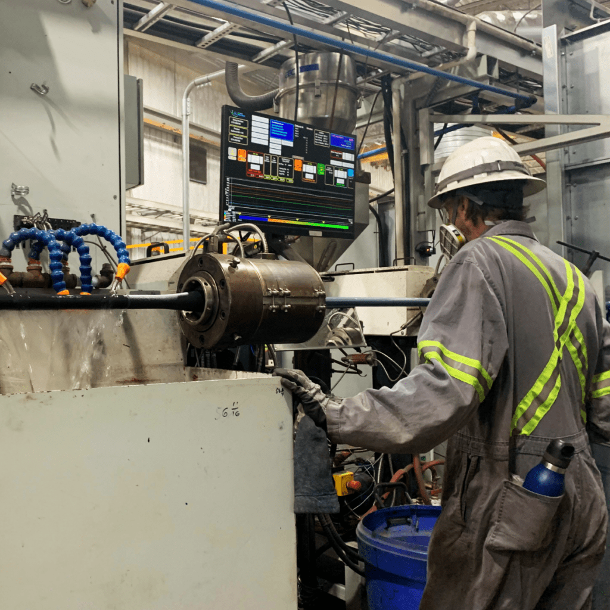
In the real world, the longest dimension of the gray electrical box at (134, 131) is about 0.4m.
Edge to edge, the computer monitor at (286, 176) spans 0.5m.
Of the two, the gray electrical box at (134, 131) and the white hard hat at (484, 168), the farther is the gray electrical box.
